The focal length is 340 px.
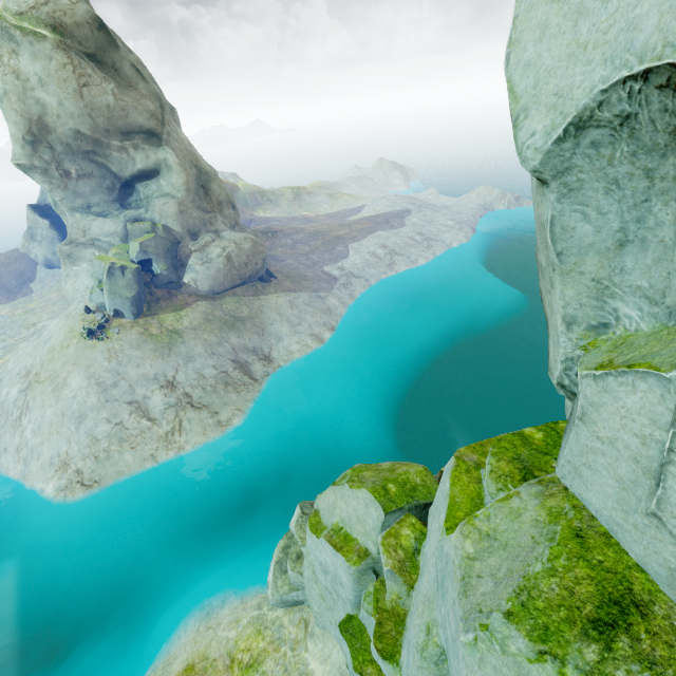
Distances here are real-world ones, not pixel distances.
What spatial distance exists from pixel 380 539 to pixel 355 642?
17.0 feet

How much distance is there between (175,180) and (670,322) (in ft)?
121

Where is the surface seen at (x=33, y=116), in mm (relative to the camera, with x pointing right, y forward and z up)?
(-24821, 27531, 18024)

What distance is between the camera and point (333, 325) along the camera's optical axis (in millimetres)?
34062

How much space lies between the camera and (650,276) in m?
2.27

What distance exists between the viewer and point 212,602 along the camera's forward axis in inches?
620

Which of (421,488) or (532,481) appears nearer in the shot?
(532,481)

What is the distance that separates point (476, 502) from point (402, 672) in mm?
2997

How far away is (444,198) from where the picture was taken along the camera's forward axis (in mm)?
68438

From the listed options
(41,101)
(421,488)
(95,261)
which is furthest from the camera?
(41,101)

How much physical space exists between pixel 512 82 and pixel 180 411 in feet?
85.4

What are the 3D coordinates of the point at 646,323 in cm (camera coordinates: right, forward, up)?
(219, 240, 10)

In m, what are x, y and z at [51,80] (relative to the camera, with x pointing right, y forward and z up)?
(-23.03, 27.14, 20.65)

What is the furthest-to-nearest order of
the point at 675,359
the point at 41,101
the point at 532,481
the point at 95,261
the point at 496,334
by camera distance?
the point at 496,334, the point at 41,101, the point at 95,261, the point at 532,481, the point at 675,359

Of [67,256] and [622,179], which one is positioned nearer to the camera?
[622,179]

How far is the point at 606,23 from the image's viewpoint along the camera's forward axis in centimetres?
179

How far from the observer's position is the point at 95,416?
22828 millimetres

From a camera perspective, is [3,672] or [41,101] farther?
[41,101]

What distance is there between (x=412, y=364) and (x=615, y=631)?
102 feet

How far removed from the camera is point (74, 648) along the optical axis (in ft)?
58.9

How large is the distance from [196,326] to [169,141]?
61.3ft

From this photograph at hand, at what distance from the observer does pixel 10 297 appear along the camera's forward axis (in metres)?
43.9

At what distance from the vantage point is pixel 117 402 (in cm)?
2334
